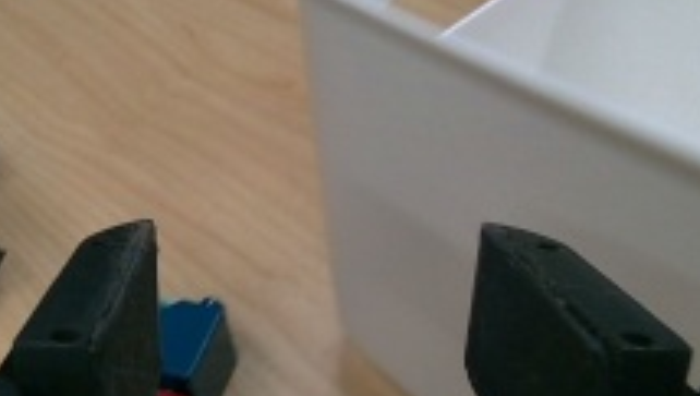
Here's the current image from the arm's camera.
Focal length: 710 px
[request] what is distance of the spot at pixel (554, 63) to the camera
Report lengths in m. Answer in a sentence.
[reply] I'd say 0.302 meters.
[request] Tell me: the spot at pixel (341, 250) or the spot at pixel (636, 76), which is nearer the camera? Answer in a sentence.
[reply] The spot at pixel (341, 250) is closest.
[request] Camera-to-spot at pixel (305, 148) range, in m? Tell me briefly.
[reply] Roughly 0.342 meters.
[request] Distance of the spot at pixel (590, 348) from the lens, in m? Tell me briefly.
[reply] About 0.077 meters.
[request] Tell me how far into the scene the spot at pixel (606, 283) sits, measured from the camera. Report lengths in m. Tell me briefly.
[reply] 0.089 meters.
